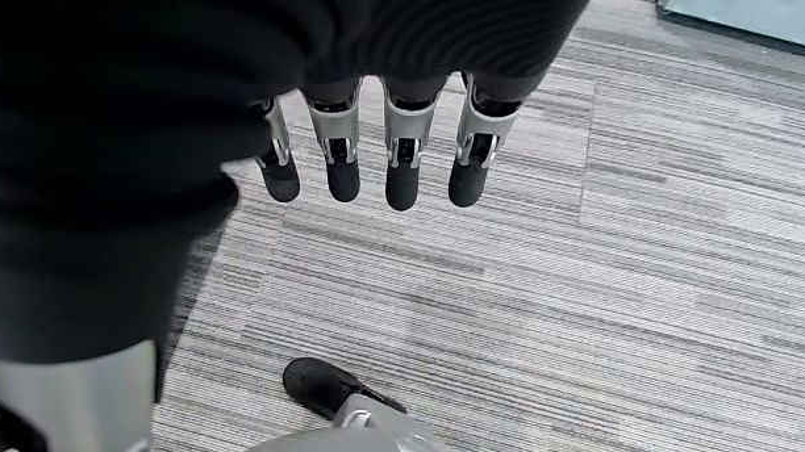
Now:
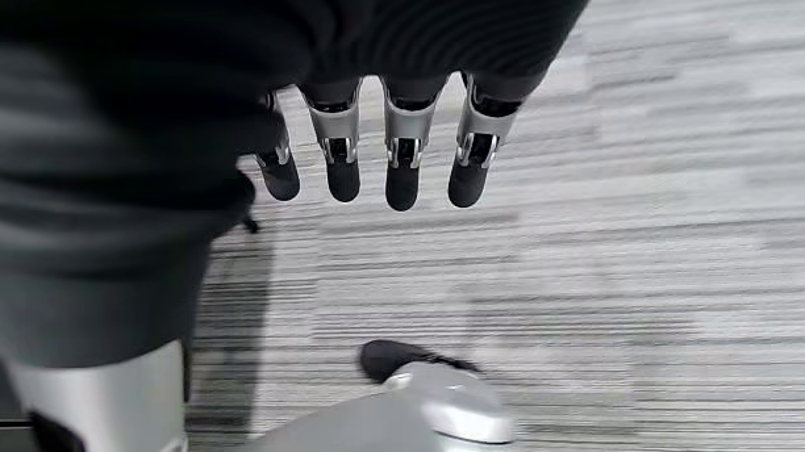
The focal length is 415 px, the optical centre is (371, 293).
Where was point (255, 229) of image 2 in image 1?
hidden
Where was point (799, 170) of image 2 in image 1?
[747, 305]
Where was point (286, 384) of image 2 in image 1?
[200, 377]
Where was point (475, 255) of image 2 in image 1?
[431, 297]
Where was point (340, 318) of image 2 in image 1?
[274, 322]
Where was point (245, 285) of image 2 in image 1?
hidden
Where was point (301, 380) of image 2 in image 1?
[213, 378]
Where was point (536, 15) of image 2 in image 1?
on the gripper
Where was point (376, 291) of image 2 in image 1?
[321, 304]
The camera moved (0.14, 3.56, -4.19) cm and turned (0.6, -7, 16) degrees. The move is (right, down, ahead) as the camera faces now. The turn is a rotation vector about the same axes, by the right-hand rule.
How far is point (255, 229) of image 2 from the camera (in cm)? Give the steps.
Match in image 1: hidden, so can't triangulate
Depth: about 73.1 cm
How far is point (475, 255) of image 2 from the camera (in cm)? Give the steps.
Match in image 1: (431, 297)
Lens distortion: small
With the camera's turn undone = (431, 297) rotated by (-0.6, 7, -16) degrees = (483, 277)
Parallax in y = 277 - 255 = 22 px
Pixels from centre = 277 - 293 = -16 px
Depth = (focal length * move down - pixels from centre * move ahead) / parallax = (415 * 3.56 - (-16) * (-4.19)) / 22 = (1477.4 - 67.04) / 22 = 1410.36 / 22 = 64.1 cm
